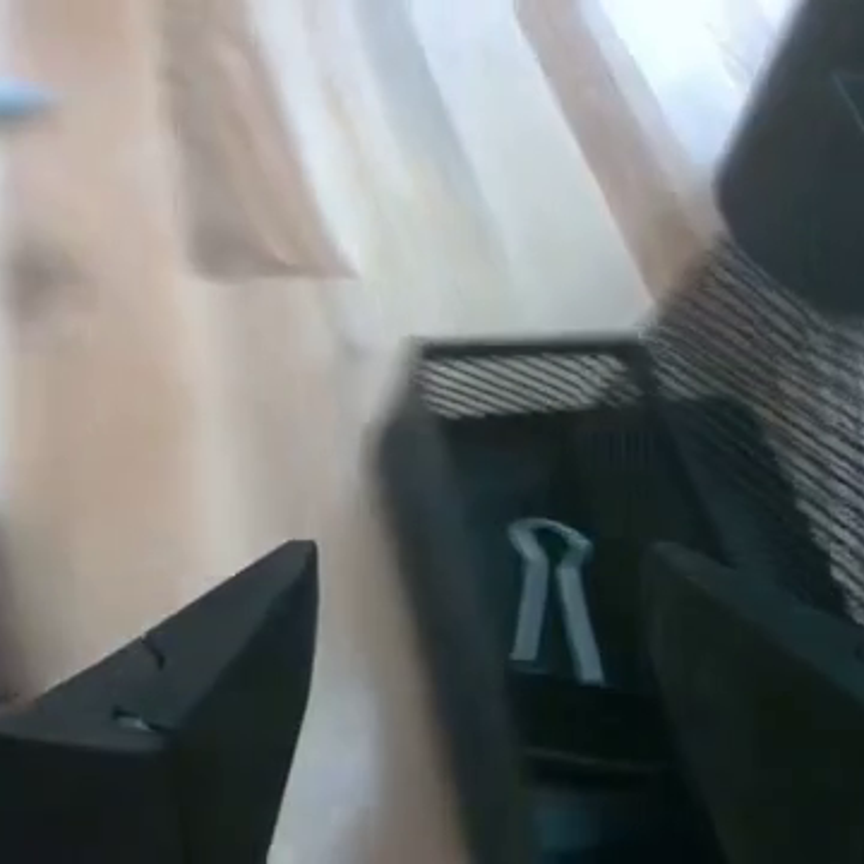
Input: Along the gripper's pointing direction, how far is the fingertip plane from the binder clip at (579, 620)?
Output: 1.7 inches
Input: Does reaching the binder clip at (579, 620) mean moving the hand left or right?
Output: right
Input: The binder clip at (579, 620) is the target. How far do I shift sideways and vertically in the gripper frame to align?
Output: 1.0 inches to the right, 1.5 inches down
